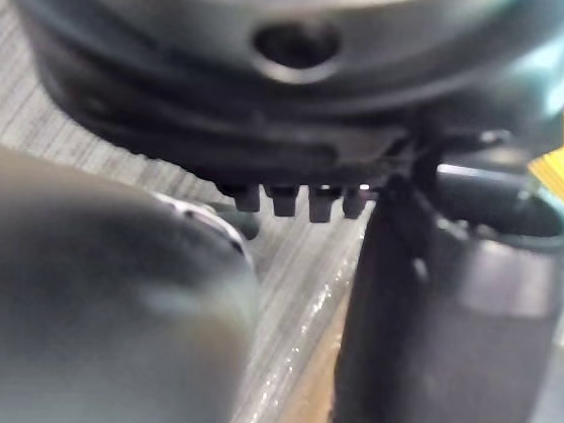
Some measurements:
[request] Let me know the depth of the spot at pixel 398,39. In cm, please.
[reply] approx. 4.0 cm
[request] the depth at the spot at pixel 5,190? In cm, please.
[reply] approx. 8.4 cm
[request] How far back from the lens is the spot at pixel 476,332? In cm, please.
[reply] approx. 4.2 cm
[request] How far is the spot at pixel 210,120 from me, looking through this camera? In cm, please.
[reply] approx. 5.2 cm
